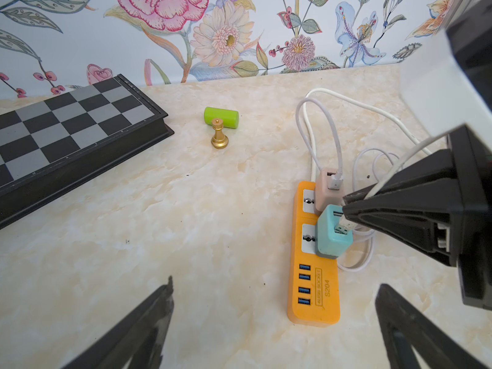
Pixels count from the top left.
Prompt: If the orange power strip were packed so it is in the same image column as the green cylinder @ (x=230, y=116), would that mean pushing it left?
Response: yes

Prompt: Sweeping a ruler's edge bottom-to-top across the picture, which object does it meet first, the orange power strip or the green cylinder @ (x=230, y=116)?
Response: the orange power strip

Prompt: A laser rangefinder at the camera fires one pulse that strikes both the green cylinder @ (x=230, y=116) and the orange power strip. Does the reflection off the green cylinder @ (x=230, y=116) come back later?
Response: yes

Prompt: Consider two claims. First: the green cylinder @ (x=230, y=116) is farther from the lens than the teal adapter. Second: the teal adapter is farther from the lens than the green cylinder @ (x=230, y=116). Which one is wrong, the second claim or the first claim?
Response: the second claim

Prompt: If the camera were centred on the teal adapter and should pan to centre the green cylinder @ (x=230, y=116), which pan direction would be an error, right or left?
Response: right

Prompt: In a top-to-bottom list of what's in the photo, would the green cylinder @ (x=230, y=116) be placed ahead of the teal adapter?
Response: yes

